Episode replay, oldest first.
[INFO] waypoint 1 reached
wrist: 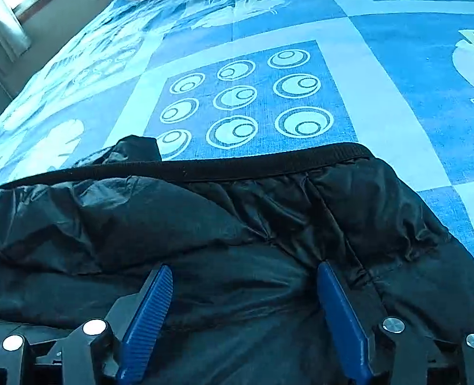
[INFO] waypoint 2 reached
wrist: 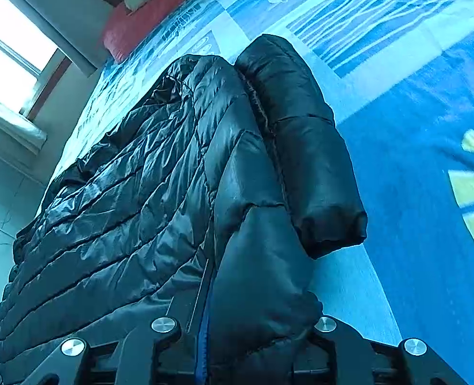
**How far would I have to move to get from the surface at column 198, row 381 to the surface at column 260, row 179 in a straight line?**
About 73 millimetres.

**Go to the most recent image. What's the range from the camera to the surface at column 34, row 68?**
About 1751 millimetres.

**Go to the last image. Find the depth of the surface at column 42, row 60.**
About 1727 millimetres.

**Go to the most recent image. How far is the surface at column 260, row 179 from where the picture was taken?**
About 111 millimetres.

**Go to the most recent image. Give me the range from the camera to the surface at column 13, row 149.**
About 1974 millimetres.

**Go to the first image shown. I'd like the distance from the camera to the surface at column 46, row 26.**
About 1401 millimetres.

